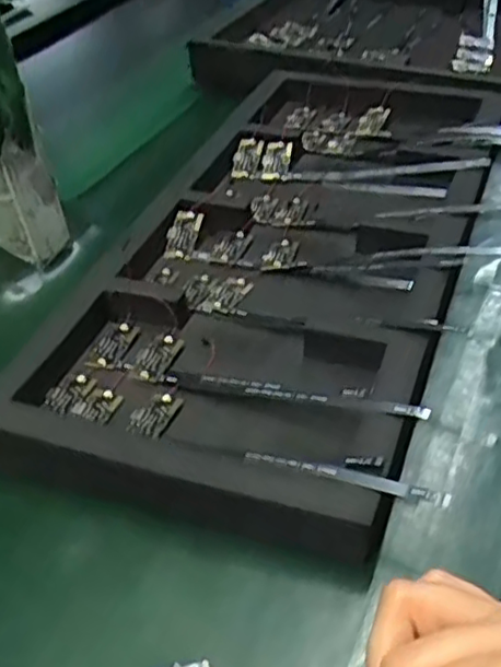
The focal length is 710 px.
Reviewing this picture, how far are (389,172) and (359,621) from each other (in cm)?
36.7

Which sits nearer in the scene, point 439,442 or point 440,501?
point 440,501

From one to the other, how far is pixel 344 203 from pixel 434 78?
195mm

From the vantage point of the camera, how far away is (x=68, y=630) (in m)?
0.31

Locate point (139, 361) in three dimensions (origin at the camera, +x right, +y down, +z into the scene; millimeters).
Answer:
(-65, 17, 422)

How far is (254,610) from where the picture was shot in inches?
12.06

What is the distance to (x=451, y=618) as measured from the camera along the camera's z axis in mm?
205

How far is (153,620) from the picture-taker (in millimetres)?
306

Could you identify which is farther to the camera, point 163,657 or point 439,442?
point 439,442

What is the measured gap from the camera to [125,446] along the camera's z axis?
0.35 meters

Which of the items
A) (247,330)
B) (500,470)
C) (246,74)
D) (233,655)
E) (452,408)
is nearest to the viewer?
(233,655)

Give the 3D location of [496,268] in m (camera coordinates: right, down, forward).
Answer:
(0.167, -0.044, 0.481)

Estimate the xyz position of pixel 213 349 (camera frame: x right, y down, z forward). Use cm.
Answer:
(-2.2, 1.0, 42.5)

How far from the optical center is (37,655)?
0.30m

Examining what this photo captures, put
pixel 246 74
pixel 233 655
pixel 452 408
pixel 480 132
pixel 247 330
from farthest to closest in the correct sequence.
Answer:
pixel 246 74 > pixel 480 132 > pixel 247 330 > pixel 452 408 > pixel 233 655

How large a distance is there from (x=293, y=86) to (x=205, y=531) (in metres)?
0.47

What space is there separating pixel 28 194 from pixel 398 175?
27.1 centimetres

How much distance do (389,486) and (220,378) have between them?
0.418 feet

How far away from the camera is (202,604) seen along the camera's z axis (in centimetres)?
31.0

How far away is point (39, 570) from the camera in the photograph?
1.095ft

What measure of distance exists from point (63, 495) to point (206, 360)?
4.36 inches

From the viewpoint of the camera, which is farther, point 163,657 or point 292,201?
point 292,201

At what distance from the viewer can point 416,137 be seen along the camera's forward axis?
1.952ft
